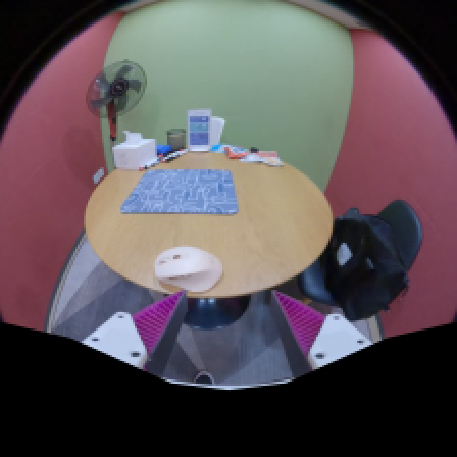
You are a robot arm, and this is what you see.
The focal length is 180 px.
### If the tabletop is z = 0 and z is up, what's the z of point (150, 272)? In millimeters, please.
0

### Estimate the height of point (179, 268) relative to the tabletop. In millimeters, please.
40

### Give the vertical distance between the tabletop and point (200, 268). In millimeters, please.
39

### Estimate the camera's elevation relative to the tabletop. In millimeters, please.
258

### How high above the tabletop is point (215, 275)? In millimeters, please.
16

